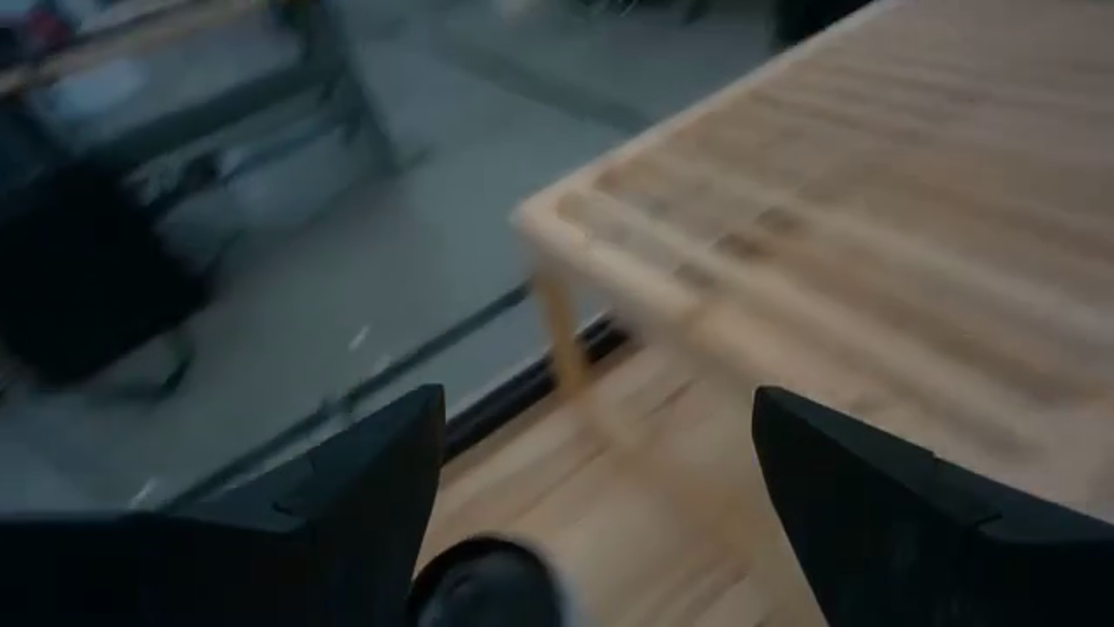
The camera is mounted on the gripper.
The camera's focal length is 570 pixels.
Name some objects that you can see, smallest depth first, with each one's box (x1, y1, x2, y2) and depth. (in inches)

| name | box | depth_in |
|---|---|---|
| wooden slatted rack | [517, 0, 1114, 519] | 9.2 |
| black chair | [0, 160, 207, 387] | 65.9 |

